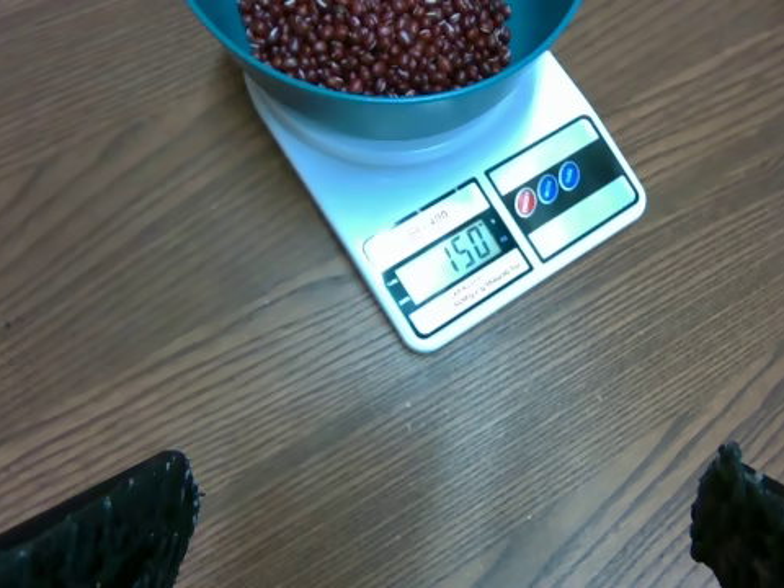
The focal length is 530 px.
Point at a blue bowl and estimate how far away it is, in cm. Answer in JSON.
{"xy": [391, 120], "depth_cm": 20.7}
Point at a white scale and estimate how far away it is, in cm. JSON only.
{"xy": [466, 209], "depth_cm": 26.7}
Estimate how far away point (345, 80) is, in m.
0.24
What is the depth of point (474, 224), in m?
0.27
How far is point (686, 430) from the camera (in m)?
0.28
